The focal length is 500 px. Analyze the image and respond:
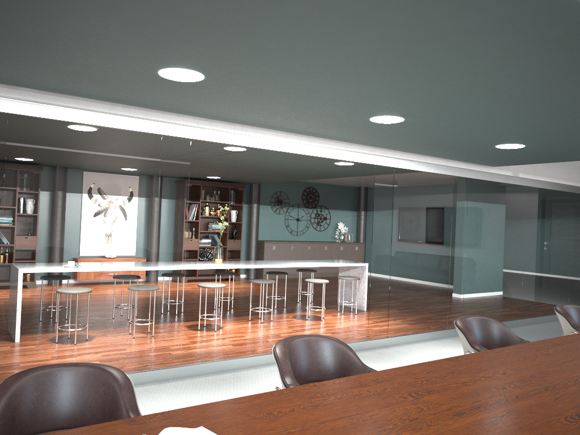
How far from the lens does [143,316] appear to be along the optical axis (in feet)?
12.3

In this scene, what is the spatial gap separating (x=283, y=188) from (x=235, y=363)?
7.60 m

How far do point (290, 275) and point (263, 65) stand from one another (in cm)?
893

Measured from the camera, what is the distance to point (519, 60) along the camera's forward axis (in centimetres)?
227

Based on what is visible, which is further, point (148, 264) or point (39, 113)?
point (148, 264)

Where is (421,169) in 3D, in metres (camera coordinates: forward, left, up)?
(5.49, -1.43, 0.53)

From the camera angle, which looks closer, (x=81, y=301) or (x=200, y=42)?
(x=200, y=42)

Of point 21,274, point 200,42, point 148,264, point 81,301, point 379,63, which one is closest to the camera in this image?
point 200,42

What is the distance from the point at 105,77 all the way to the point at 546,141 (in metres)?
3.53

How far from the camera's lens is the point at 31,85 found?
3101 millimetres

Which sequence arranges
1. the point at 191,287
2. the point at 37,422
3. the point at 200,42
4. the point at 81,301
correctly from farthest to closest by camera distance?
1. the point at 191,287
2. the point at 81,301
3. the point at 200,42
4. the point at 37,422

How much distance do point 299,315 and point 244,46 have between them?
197 inches

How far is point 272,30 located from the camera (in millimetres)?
2044

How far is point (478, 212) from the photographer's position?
6.14 meters

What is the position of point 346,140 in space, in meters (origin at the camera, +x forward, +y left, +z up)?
(4.62, -0.52, 0.71)

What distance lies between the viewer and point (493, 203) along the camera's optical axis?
6315 millimetres

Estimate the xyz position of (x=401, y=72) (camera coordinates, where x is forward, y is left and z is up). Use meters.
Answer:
(2.52, -0.56, 0.73)

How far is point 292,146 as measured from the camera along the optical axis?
14.7 ft

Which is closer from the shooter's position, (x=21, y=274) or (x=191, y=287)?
(x=21, y=274)

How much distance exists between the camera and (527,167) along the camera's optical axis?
21.6 ft

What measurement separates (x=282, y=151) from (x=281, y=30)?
7.90ft

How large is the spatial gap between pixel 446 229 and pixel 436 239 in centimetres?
20

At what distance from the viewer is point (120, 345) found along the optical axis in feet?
12.0
